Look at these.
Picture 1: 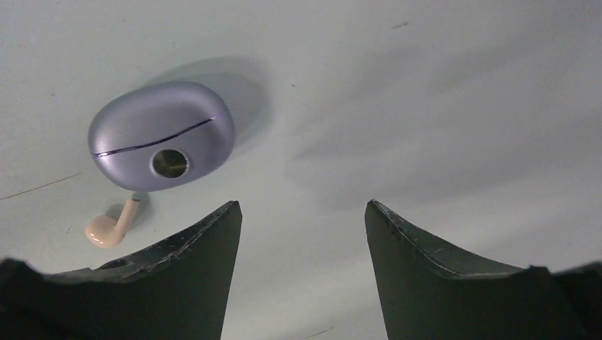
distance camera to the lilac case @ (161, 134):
13.2 cm.
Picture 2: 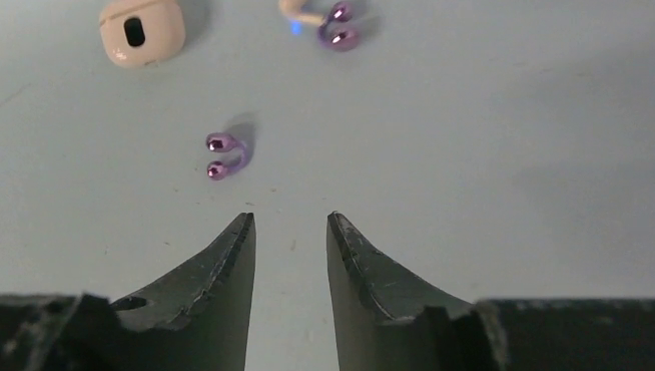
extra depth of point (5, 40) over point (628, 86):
4.1 cm.
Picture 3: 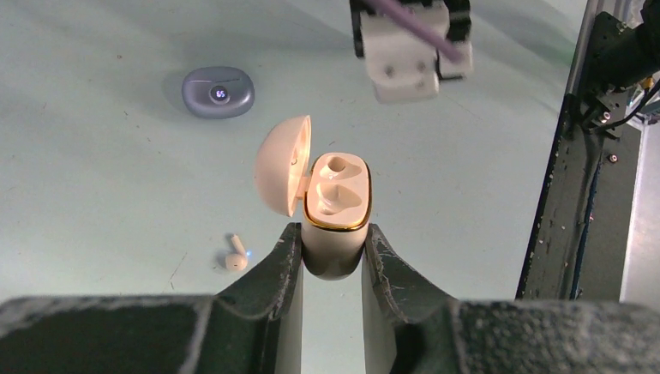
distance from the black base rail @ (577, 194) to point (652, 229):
11.9 cm.
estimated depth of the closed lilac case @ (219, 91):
33.1 cm.
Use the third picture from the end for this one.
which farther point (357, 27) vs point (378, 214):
Point (357, 27).
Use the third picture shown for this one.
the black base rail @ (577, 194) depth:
42.9 cm.
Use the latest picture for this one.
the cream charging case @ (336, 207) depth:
11.9 cm.
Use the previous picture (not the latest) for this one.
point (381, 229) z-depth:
26.1 cm.
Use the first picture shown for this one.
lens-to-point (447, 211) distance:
23.7 cm.
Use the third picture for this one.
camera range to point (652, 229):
44.5 cm.
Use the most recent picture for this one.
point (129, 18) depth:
35.6 cm.
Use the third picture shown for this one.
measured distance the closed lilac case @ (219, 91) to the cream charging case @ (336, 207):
25.2 cm.
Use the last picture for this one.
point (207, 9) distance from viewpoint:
37.9 cm.
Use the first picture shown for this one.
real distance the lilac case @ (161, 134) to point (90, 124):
3.2 cm.
